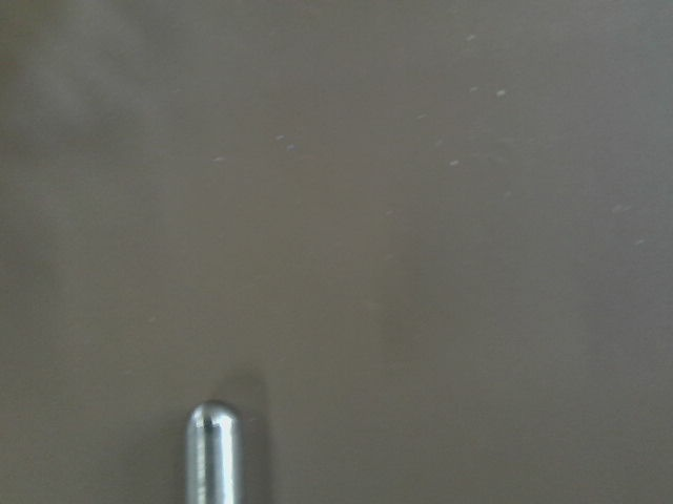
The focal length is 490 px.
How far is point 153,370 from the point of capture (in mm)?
227

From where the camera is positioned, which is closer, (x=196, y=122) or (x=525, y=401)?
(x=525, y=401)

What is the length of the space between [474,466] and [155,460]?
142 millimetres

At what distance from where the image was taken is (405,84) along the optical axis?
9.24 inches

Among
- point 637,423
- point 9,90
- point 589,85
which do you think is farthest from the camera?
point 9,90

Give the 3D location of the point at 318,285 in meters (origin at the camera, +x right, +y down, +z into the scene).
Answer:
(-0.009, 0.014, 0.226)

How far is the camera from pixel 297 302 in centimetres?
22.5

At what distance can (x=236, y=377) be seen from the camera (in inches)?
8.79

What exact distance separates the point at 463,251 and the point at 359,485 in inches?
4.46

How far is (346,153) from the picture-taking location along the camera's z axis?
0.763 ft

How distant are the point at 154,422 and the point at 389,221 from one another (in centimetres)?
14.2

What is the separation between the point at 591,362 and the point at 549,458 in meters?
0.045

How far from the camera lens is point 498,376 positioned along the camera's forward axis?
0.704ft

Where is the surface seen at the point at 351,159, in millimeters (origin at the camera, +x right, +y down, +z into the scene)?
(7, -46, 232)

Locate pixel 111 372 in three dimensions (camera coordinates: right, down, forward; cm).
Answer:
(-10.5, 5.5, 22.8)

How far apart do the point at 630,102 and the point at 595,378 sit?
0.128 metres

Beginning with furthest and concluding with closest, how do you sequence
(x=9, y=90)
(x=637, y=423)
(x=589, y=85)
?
(x=9, y=90) > (x=589, y=85) > (x=637, y=423)

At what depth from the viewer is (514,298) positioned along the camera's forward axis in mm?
218

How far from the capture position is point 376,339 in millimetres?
221

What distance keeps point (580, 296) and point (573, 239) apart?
0.026 m

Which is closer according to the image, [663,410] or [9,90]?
[663,410]

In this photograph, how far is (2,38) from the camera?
254mm
